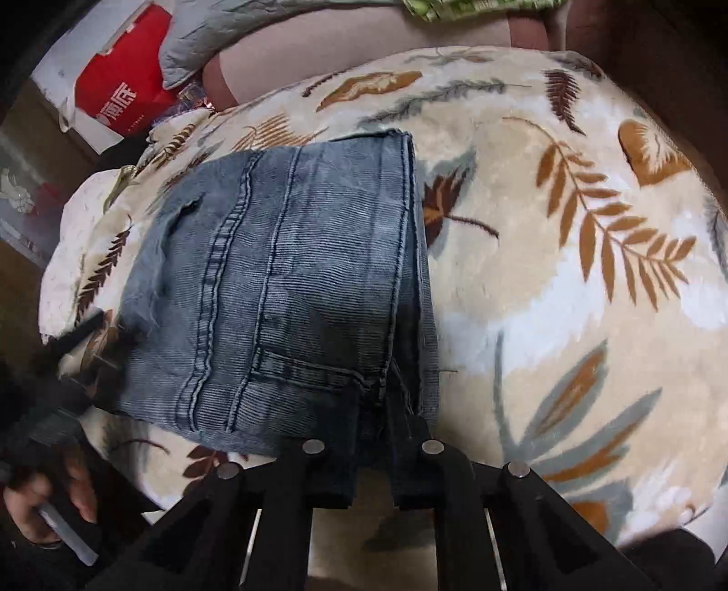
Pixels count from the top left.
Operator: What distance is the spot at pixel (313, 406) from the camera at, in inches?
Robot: 4.6 inches
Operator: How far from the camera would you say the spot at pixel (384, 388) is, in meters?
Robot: 0.115 meters
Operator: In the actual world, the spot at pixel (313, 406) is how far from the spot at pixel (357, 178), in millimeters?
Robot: 121 millimeters
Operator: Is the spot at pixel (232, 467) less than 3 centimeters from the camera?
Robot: no
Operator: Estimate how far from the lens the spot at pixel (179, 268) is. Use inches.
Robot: 5.8 inches
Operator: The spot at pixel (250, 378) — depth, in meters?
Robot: 0.122 meters
